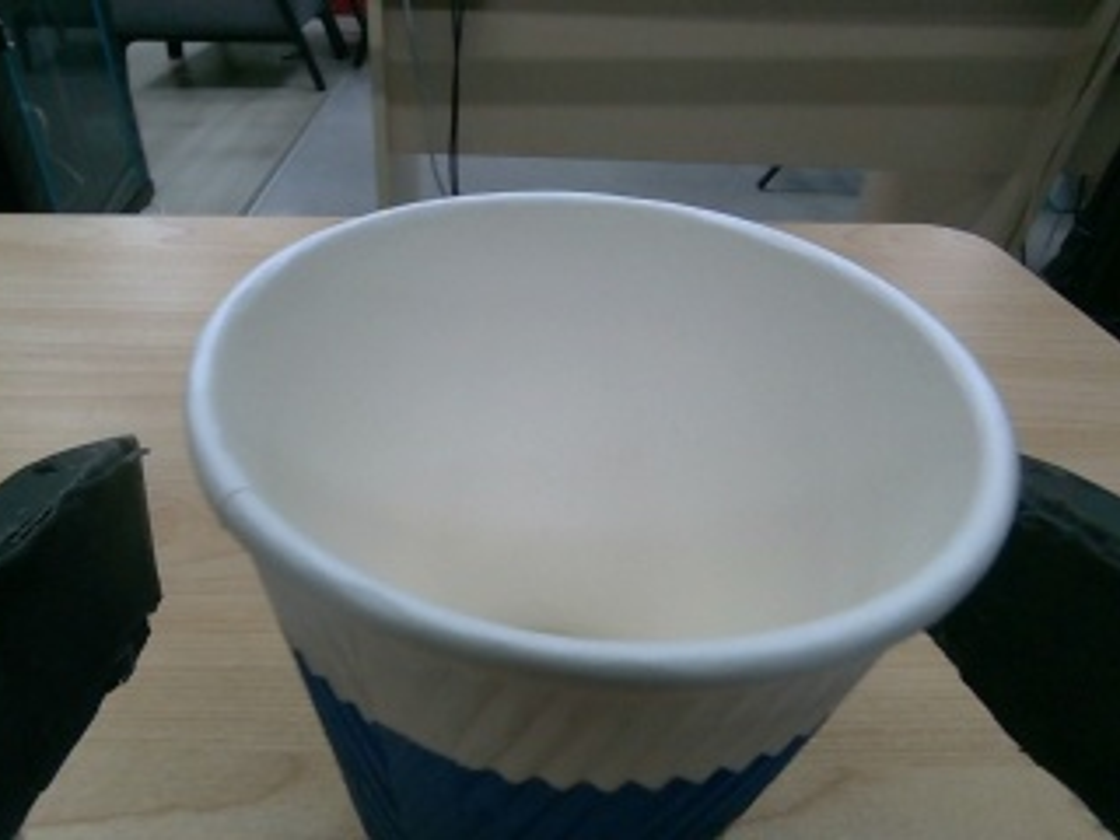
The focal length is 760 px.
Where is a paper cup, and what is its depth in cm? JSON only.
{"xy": [600, 579], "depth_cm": 13.0}
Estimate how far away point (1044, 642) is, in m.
0.068
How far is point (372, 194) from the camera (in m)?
2.099
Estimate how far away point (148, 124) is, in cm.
259.4
